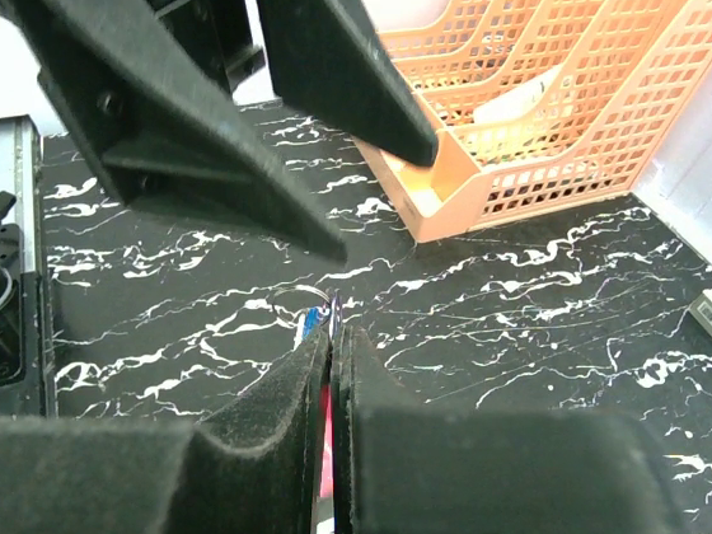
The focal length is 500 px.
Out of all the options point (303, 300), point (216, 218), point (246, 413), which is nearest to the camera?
point (246, 413)

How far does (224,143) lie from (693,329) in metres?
0.559

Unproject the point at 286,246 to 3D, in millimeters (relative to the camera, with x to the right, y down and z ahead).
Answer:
(-76, -23, 552)

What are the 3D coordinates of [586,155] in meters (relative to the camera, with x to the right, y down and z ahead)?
(0.264, -0.127, 0.568)

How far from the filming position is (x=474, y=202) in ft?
1.807

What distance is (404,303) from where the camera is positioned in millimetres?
512

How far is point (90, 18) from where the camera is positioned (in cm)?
11.3

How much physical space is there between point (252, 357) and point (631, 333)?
1.255 feet

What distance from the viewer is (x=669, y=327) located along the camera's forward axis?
20.41 inches

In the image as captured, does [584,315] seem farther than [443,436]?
Yes

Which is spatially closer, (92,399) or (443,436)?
(443,436)

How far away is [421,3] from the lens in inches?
29.62

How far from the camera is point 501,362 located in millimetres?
474

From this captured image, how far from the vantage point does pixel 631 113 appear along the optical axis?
0.541m

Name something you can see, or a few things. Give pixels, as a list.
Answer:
- blue-headed key (314, 317)
- thin ring (290, 301)

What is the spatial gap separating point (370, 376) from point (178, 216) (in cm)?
10.0

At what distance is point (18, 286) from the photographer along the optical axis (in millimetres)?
478

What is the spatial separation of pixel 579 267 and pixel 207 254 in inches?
16.28
